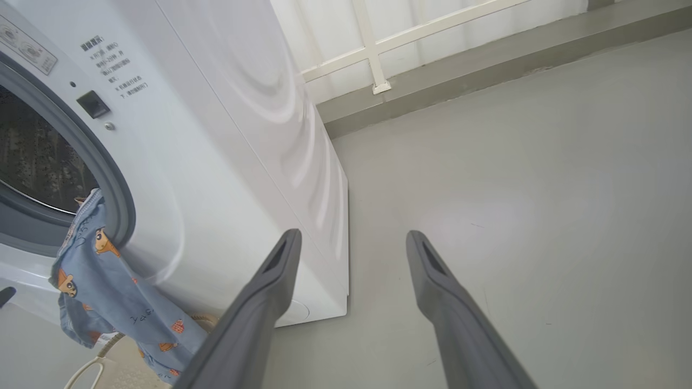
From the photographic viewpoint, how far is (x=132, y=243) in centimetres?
33.8

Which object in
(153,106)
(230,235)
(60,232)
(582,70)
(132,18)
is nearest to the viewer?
(132,18)

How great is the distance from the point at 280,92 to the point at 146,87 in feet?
0.720

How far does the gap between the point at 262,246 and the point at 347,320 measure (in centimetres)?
22.2

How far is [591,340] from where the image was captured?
0.297 m

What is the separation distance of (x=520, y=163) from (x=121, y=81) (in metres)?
0.641

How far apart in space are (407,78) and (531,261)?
0.750m

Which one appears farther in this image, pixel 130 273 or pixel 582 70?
pixel 582 70

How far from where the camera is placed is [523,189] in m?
0.497

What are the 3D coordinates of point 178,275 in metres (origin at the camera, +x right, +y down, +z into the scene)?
(-0.224, 0.110, 0.350)

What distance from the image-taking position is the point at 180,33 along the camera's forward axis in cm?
21.5

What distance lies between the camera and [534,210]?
454mm

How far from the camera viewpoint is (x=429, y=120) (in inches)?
31.80

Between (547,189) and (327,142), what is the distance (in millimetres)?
452

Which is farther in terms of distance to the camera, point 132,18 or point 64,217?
point 64,217

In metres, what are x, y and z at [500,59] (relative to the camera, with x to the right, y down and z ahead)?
(0.475, -0.412, 0.794)

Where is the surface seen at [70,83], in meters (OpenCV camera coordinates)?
(-0.227, -0.092, 0.206)

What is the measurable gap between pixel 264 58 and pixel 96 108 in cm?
21.5

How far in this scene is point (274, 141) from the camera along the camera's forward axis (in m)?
0.337

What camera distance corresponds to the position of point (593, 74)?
26.47 inches

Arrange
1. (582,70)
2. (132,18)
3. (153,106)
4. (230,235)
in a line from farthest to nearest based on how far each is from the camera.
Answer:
1. (582,70)
2. (230,235)
3. (153,106)
4. (132,18)

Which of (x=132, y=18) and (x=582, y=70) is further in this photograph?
(x=582, y=70)

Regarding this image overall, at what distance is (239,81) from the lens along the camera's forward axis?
287 millimetres
